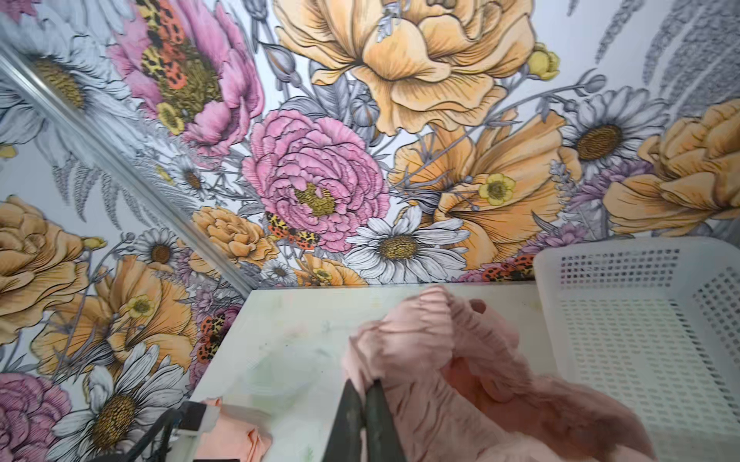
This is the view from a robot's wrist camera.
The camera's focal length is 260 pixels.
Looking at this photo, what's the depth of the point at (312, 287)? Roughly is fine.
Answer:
Maybe 86 cm.
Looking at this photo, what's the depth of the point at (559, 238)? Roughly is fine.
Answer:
Maybe 51 cm.
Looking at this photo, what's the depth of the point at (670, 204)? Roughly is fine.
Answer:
Maybe 41 cm.
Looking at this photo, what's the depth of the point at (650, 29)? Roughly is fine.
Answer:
Maybe 29 cm.
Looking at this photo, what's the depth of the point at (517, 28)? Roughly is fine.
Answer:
Maybe 32 cm.
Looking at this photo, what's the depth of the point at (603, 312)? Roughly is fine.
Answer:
Maybe 50 cm.
